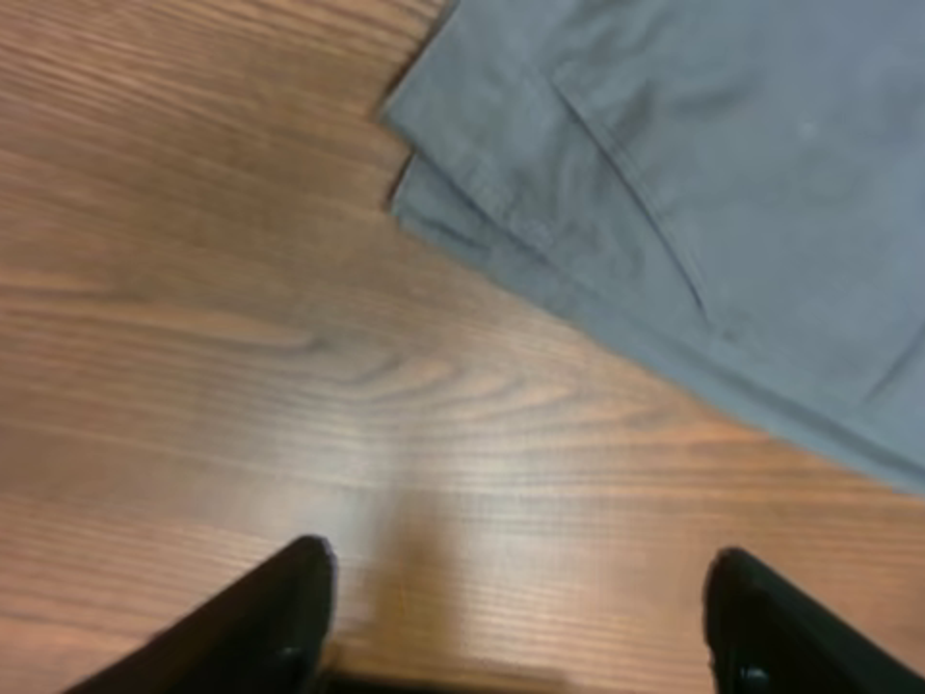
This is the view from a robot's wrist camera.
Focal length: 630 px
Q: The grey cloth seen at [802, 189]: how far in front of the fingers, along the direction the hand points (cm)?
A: Approx. 23.6 cm.
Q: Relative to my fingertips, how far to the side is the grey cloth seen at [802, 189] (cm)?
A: 13.6 cm to the right or so.
